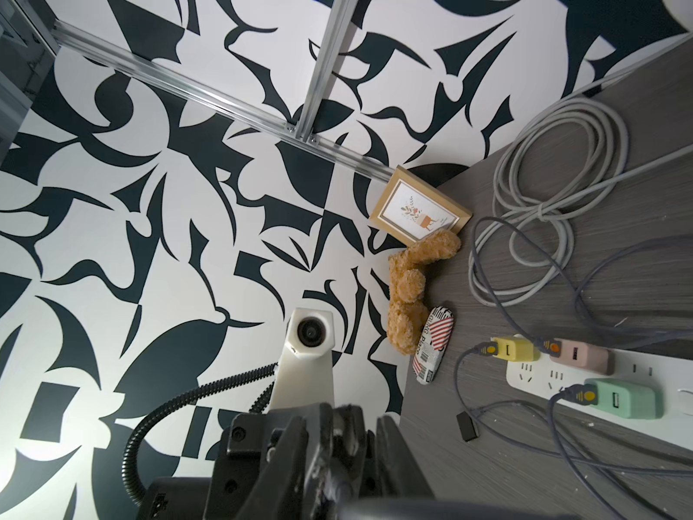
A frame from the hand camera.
larger camera distance the yellow charger at <515, 349> or the pink charger at <580, 356> = yellow charger
real distance the green charger at <624, 398> to the white plastic power strip at <688, 407> (cm) = 5
nearest pick (the green charger at <624, 398>, the spot at <550, 206>) = green charger at <624, 398>
